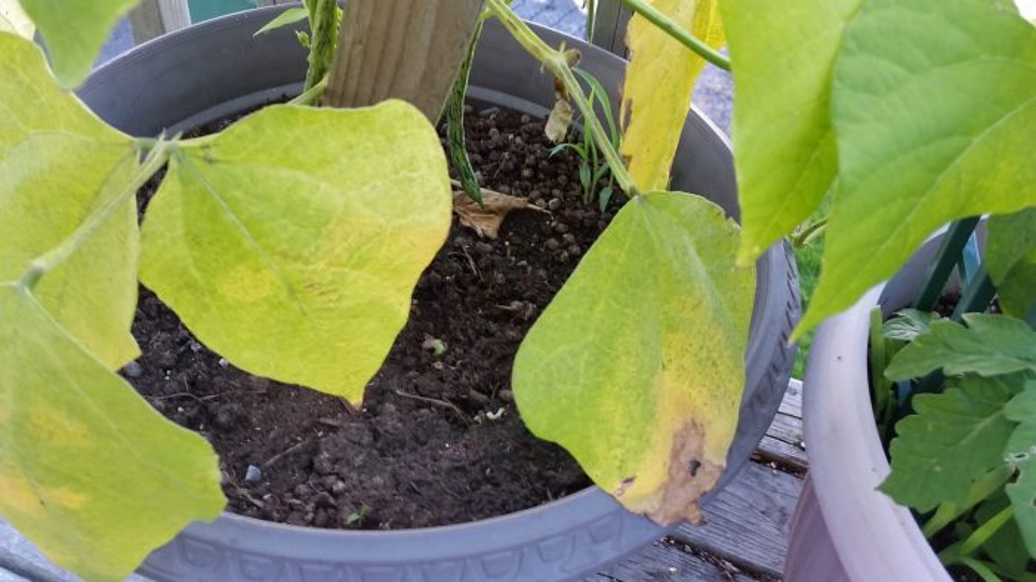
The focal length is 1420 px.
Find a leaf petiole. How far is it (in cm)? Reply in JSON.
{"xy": [101, 215], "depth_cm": 44.5}
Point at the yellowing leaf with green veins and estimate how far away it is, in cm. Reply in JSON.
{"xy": [646, 356], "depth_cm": 50.1}
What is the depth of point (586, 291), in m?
0.49
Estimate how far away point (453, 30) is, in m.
0.50
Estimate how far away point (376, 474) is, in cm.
57.0
